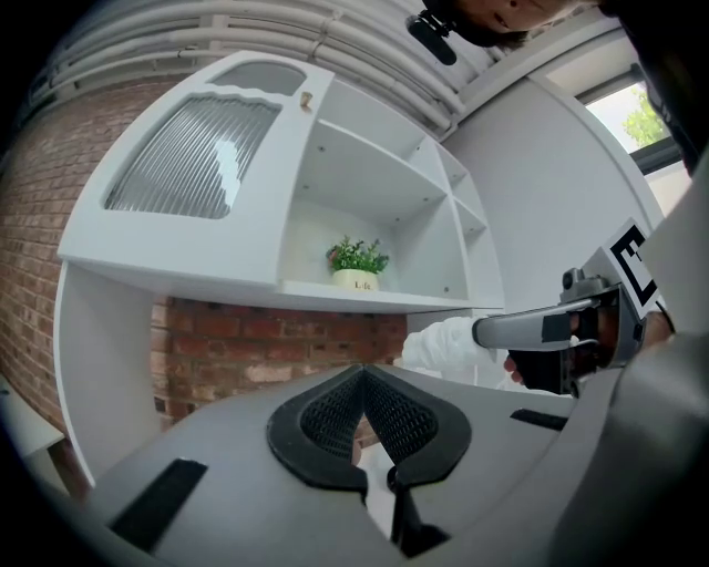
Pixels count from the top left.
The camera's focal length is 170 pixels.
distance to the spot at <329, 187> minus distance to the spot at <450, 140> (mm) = -651
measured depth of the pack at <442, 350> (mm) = 144
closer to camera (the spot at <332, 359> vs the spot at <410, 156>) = spot at <332, 359>
